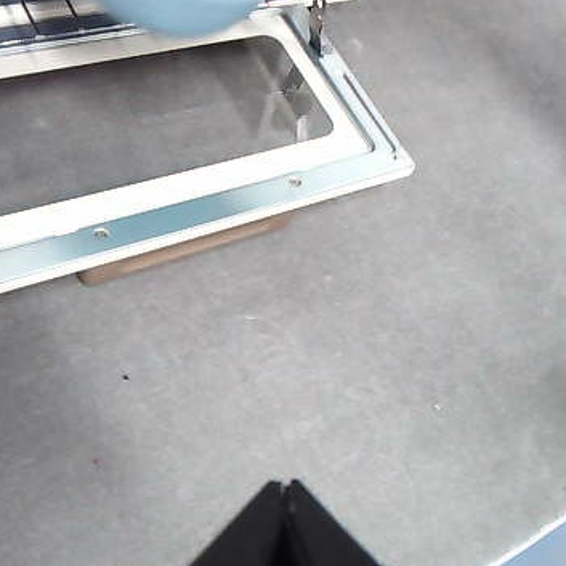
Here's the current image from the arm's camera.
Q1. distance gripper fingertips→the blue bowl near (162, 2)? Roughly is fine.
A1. 29 cm

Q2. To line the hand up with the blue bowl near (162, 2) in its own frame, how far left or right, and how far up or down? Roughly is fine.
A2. left: 6 cm; up: 11 cm

